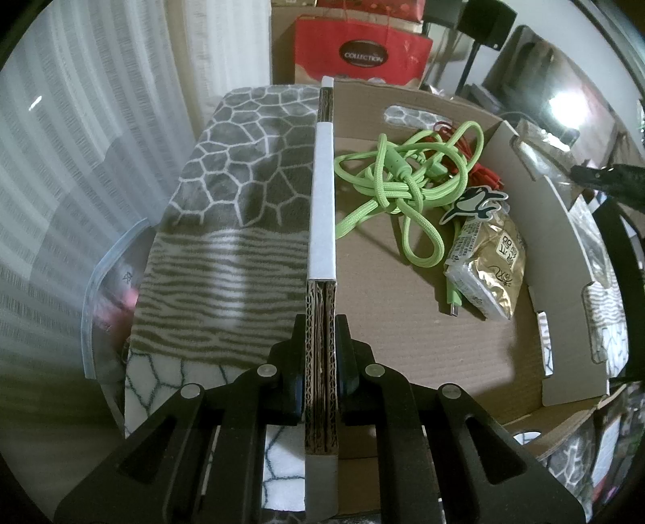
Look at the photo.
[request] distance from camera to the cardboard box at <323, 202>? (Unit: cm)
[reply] Approx. 11.4 centimetres.
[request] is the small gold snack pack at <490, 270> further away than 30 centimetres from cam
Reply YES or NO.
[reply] NO.
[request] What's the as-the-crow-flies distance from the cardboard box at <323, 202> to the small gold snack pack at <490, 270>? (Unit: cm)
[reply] Approx. 12.7 centimetres.
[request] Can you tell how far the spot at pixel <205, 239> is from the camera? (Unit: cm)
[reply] Approx. 15.6 centimetres.
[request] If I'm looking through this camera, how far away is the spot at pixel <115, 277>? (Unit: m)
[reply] Approx. 0.331 metres.
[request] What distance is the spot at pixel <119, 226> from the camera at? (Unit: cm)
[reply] Approx. 30.6 centimetres.
